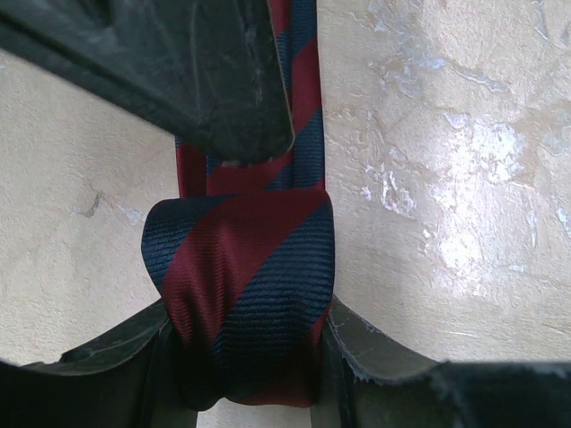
- end effector tip to the navy-and-dark-red striped twill necktie distance: 58 millimetres
